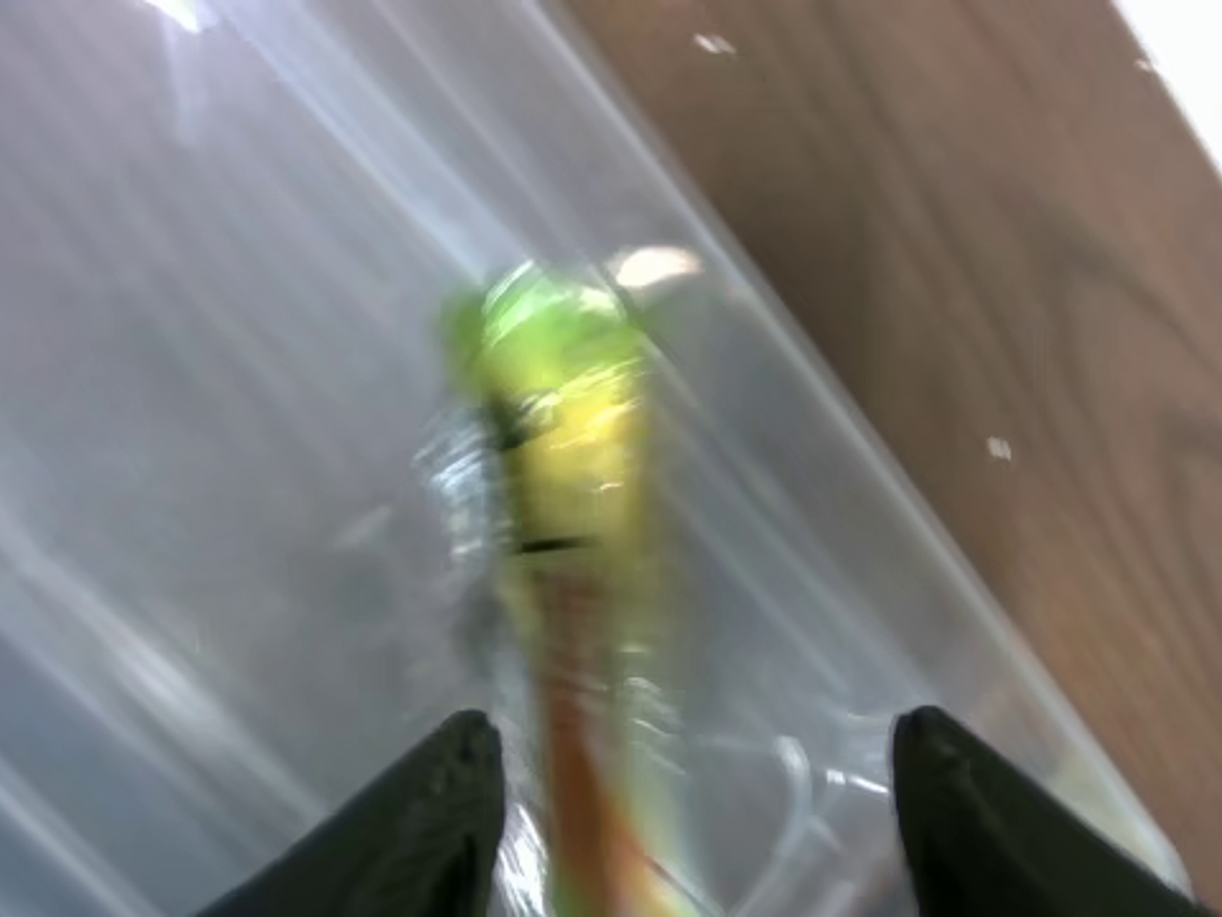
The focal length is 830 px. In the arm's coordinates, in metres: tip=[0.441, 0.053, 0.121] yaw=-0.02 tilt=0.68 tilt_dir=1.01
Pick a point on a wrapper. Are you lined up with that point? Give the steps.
Wrapper: pixel (551, 485)
Spot straight below the gripper: (496, 644)
Gap right in the image ≈ 0.012 m
Gap up in the image ≈ 0.041 m
Image right, in the arm's axes = (cos(yaw), sin(yaw)) = (cos(-0.02), sin(-0.02)) = (1.000, -0.020)
Image up, in the arm's axes = (-sin(yaw), cos(yaw)) = (0.020, 1.000)
Move = gap right × image right + gap up × image up = 0.012 × (1.000, -0.020) + 0.041 × (0.020, 1.000) = (0.013, 0.041) m
Target = tip + move = (0.441, 0.053) + (0.013, 0.041) = (0.454, 0.094) m
Length of the move = √(0.013² + 0.041²) = 0.043 m
Lined up (within 0.02 m)? 0.043 ≥ 0.02, so no
